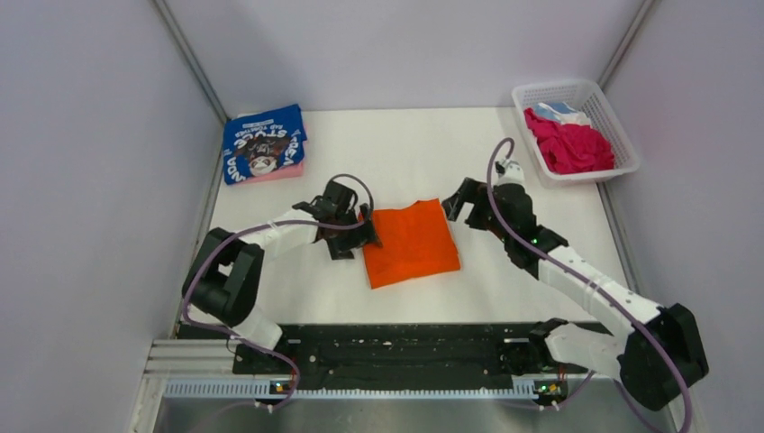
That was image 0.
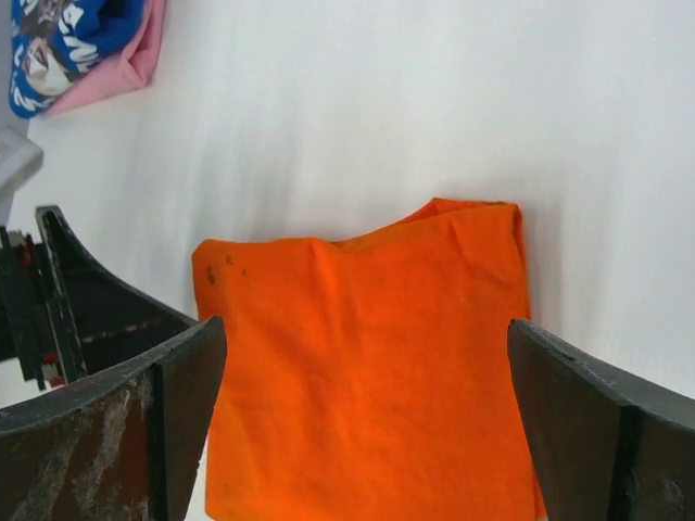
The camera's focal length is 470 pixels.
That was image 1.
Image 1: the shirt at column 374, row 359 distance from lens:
31 cm
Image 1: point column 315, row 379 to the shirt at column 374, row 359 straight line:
4 cm
